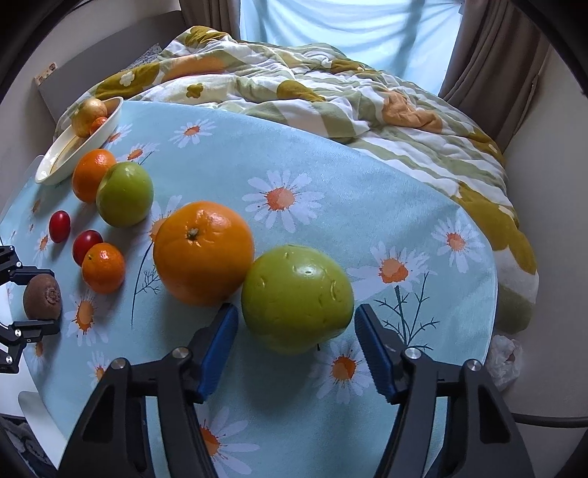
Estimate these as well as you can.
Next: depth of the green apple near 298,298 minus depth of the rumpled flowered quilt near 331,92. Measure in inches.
-20.0 inches
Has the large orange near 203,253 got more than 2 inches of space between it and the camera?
yes
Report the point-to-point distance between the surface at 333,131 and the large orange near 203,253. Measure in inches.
18.4 inches
